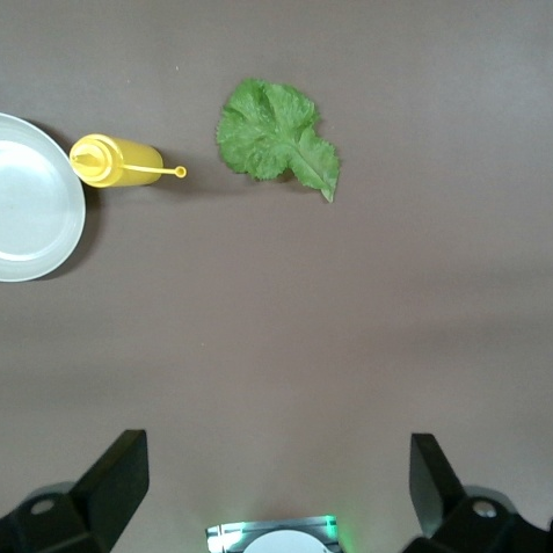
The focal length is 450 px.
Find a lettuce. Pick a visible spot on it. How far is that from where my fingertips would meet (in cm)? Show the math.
Where the fingertips would meet: pixel (282, 443), depth ≈ 16.4 cm
Lettuce: pixel (267, 136), depth ≈ 53.2 cm
Ahead = object depth − fingertip depth = 53.2 − 16.4 = 36.8 cm
Right of the fingertips ≈ -4.3 cm
Down from the fingertips ≈ -23.1 cm
Distance = √(ahead² + right² + down²) = √(36.8² + (-4.3)² + (-23.1)²) = 43.7 cm
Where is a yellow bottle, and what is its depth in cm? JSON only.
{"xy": [104, 161], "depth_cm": 40.0}
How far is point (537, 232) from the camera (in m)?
0.586
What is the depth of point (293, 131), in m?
0.530
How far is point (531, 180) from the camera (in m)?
0.569
